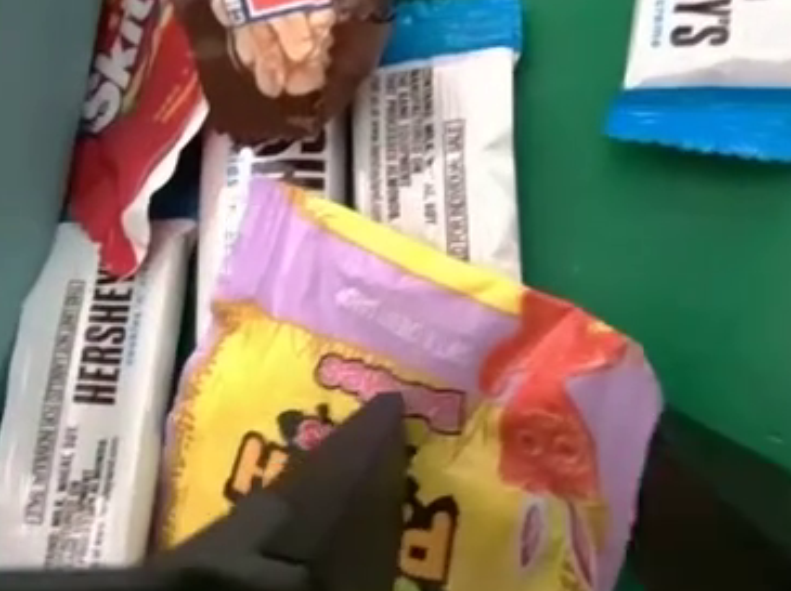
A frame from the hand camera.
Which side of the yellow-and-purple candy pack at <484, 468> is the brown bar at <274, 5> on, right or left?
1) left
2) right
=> 1)
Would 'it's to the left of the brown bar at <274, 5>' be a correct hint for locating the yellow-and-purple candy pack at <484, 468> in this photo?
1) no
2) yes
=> 1)
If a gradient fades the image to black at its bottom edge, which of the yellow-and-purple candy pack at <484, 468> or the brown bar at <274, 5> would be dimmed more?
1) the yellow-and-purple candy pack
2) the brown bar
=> 1)
